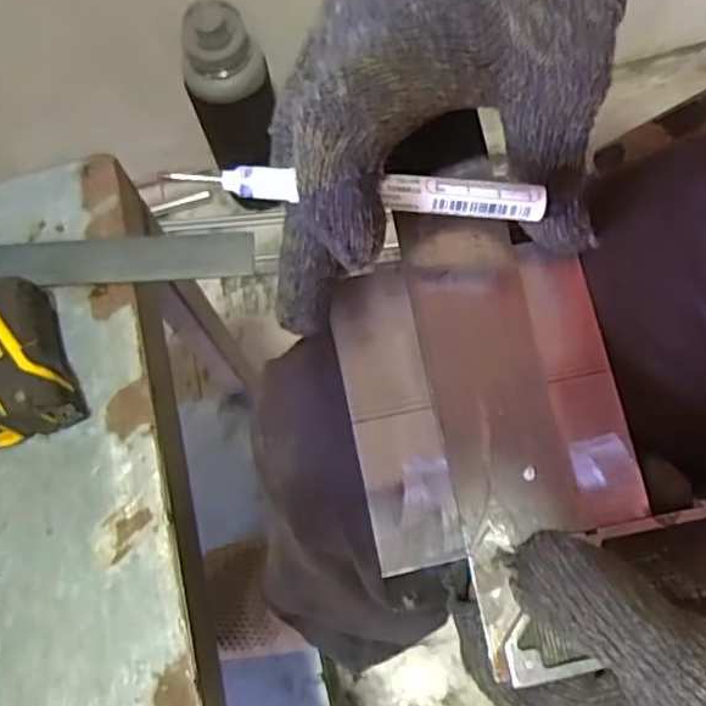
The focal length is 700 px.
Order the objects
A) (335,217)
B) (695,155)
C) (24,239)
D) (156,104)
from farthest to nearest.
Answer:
(156,104) → (24,239) → (695,155) → (335,217)

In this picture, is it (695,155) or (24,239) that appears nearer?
(695,155)

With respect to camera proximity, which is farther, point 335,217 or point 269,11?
point 269,11

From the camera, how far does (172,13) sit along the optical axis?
82.5 cm

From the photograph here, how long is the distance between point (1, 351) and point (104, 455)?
0.215ft

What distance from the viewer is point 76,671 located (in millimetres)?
307

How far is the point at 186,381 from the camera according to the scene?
0.934 meters

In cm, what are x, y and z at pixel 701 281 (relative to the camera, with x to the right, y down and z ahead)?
(14.0, -2.8, 27.9)

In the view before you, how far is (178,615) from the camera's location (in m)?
0.313

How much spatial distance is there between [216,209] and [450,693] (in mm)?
713

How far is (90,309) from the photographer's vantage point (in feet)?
1.218

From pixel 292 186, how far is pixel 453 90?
58 millimetres

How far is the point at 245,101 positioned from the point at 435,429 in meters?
0.662

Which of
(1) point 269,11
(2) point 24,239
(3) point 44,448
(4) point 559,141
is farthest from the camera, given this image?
(1) point 269,11

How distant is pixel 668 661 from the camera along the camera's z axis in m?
0.195

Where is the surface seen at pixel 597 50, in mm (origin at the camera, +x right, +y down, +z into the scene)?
(80, -98, 235)

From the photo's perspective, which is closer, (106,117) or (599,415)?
(599,415)

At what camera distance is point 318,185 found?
0.212 m

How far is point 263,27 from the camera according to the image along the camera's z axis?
851 millimetres

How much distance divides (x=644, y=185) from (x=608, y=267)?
0.038m

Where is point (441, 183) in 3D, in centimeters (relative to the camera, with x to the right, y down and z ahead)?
(2.9, -5.5, 23.3)

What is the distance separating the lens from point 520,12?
22.2 cm

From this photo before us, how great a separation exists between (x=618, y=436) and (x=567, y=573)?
63 mm
